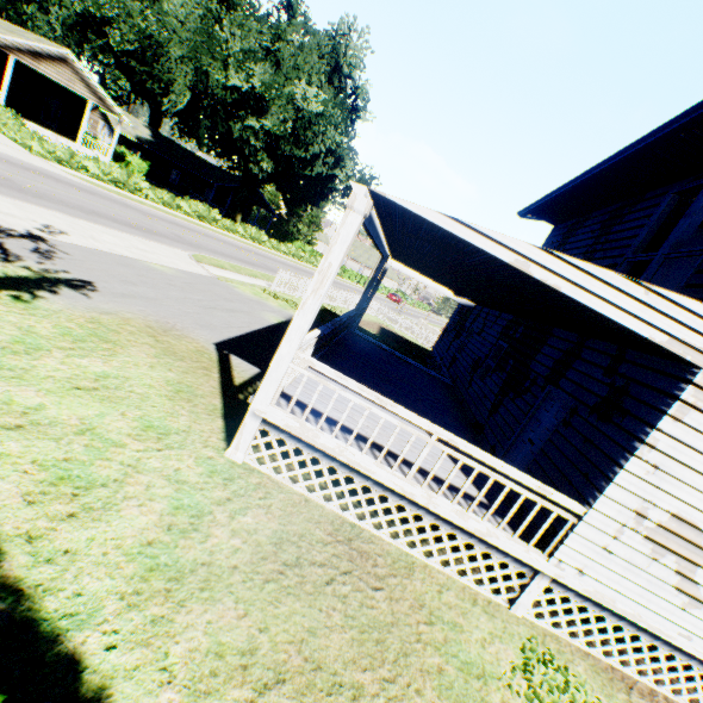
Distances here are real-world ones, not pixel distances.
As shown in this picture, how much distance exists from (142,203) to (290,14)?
89.4 feet

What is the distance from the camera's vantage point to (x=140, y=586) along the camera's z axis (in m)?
3.52

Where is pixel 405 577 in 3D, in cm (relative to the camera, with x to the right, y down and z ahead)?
(78, 324, 539)

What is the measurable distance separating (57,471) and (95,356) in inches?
118

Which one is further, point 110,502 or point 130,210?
point 130,210

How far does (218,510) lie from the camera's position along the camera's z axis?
4.83 meters

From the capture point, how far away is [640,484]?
5261mm

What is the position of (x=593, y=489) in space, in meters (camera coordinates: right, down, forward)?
(3.55, 2.02, 5.54)

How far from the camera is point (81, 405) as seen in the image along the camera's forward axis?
5363 millimetres

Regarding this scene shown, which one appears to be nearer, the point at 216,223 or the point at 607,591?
the point at 607,591

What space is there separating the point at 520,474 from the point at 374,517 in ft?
8.02

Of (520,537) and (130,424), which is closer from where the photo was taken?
(130,424)

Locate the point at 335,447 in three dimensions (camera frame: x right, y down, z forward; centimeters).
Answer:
(-24, 144, 567)

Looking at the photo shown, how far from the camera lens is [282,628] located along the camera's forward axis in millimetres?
3821

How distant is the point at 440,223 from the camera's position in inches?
197

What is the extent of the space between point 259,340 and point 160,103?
57.2 meters

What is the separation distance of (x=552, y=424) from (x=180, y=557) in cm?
687

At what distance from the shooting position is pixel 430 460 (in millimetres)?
7270

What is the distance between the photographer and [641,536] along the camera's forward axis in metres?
5.39

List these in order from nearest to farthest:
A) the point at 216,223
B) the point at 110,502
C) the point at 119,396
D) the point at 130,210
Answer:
the point at 110,502 < the point at 119,396 < the point at 130,210 < the point at 216,223

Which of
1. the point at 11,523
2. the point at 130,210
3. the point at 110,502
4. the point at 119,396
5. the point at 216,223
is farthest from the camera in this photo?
the point at 216,223

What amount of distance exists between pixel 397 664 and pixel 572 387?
227 inches

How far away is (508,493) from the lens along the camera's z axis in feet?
24.8
